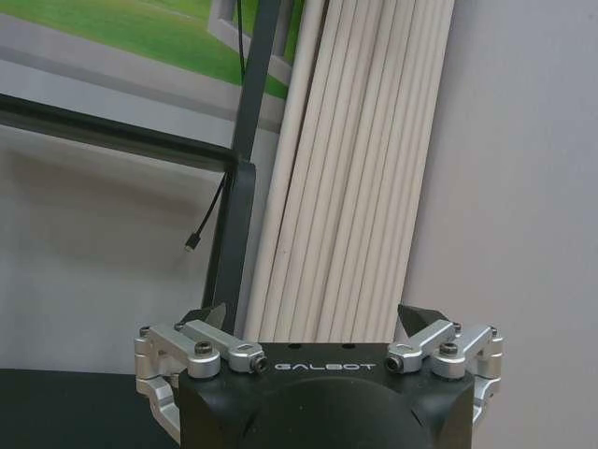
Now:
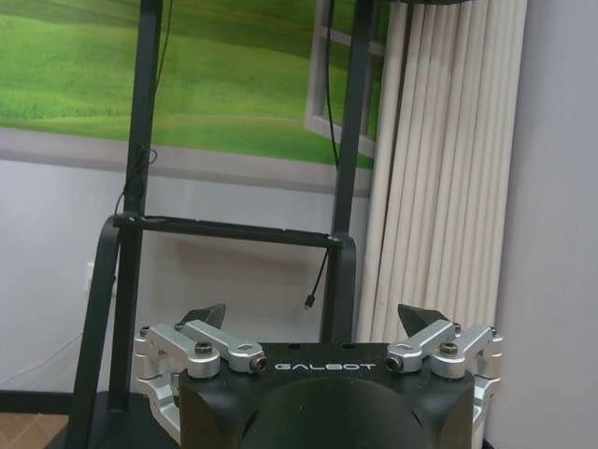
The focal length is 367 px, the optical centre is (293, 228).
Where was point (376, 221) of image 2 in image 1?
[284, 152]
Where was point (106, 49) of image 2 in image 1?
out of view
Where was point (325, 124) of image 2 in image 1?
[233, 32]
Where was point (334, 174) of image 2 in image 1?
[238, 95]
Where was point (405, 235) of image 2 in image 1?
[318, 172]
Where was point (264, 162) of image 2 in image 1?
[151, 65]
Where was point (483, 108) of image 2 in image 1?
[413, 41]
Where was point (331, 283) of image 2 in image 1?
[222, 221]
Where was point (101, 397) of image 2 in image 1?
out of view
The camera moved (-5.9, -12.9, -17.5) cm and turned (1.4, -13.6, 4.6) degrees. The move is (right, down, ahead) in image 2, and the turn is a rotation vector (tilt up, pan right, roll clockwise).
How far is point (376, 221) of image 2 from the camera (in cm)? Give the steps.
Same point in image 1: (284, 152)
Lens distortion: small
Corrected for the turn = (284, 152) rotated by (-1.4, 13.6, -4.6) degrees = (366, 157)
Disparity in y = 157 - 221 = -64 px
Pixels from centre = 157 - 228 = -71 px
Depth = (focal length * move down - pixels from centre * move ahead) / disparity = (367 * (-12.9) - (-71) * (-17.5)) / (-64) = (-4734.3 - 1242.5) / (-64) = -5976.8 / (-64) = 93.4 cm
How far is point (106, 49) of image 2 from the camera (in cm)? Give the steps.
Same point in image 1: out of view, so can't triangulate
Estimated depth ~ 95.1 cm
